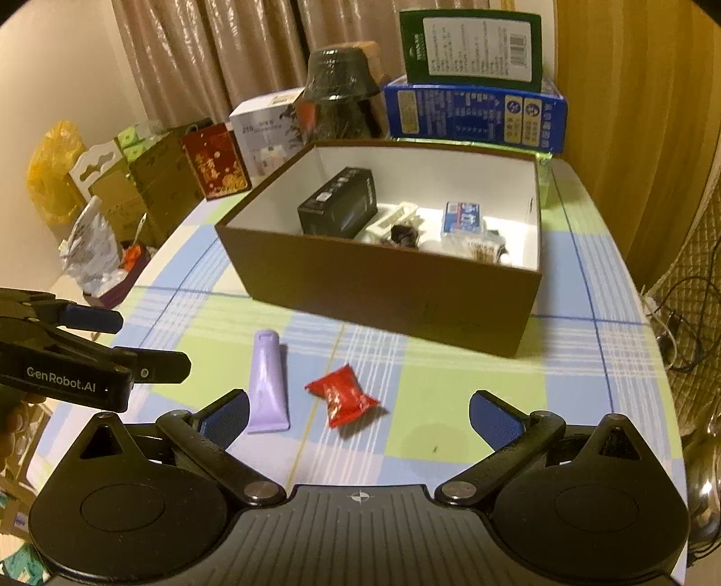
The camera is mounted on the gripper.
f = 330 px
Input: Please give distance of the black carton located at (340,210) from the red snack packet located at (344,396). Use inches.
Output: 9.8 inches or so.
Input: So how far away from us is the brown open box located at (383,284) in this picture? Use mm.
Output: About 311 millimeters.
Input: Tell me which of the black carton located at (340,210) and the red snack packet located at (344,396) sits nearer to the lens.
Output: Pretty sure it's the red snack packet.
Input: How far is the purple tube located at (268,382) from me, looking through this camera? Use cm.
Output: Looks like 31.8 centimeters.
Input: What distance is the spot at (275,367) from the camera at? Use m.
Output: 0.329 meters, roughly.
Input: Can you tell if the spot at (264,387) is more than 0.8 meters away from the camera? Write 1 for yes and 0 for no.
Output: 0
